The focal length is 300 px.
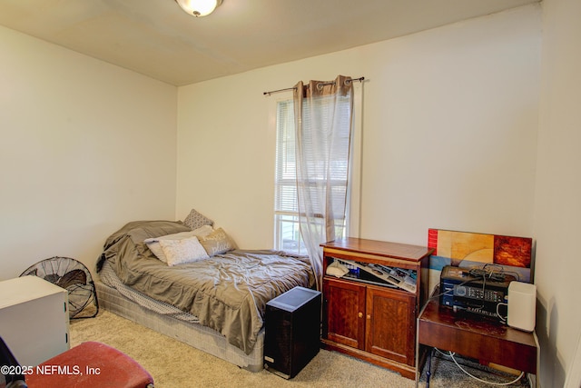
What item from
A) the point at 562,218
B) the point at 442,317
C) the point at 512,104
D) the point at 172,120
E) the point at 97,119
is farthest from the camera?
the point at 172,120

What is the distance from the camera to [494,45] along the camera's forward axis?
2258mm

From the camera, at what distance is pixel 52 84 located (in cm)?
292

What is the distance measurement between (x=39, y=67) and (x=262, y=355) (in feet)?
10.7

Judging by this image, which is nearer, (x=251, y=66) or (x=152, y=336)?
(x=152, y=336)

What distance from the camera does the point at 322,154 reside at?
290 cm

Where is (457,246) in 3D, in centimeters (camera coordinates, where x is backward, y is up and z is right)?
(-233, -41, 131)

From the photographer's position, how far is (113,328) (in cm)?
271

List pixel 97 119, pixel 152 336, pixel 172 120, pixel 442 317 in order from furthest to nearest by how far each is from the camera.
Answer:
pixel 172 120
pixel 97 119
pixel 152 336
pixel 442 317

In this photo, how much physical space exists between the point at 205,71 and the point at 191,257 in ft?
7.08

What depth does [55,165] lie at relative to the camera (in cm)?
296

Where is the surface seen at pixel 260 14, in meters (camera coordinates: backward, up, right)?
(-2.29, 1.38, -0.23)

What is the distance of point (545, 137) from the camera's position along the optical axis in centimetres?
195

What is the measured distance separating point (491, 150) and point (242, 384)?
2.47 metres

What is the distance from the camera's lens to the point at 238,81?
361 centimetres

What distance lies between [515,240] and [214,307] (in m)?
2.23

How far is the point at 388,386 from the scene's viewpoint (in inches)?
78.8

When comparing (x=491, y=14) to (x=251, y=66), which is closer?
(x=491, y=14)

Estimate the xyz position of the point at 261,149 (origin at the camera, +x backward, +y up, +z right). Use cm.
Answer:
(-344, 51, -33)

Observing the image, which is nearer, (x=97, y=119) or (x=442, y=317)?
(x=442, y=317)

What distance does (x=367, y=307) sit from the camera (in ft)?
7.42

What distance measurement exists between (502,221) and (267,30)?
7.91 feet

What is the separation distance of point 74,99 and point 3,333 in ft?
7.67
